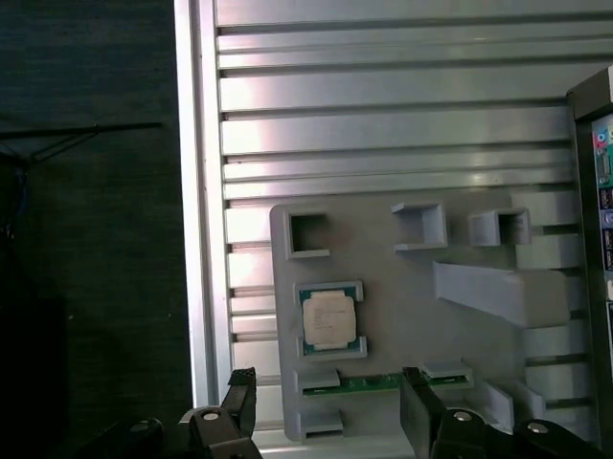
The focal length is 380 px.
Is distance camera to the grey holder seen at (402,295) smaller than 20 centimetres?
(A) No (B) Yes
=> A
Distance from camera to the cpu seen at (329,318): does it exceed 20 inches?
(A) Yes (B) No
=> B
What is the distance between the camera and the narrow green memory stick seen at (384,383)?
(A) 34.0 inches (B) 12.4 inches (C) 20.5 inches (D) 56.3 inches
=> B
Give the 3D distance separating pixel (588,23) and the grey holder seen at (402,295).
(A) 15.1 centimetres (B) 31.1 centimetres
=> B
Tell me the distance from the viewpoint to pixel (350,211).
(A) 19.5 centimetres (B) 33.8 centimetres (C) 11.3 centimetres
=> B
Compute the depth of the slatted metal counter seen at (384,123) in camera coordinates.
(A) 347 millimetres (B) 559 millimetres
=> A
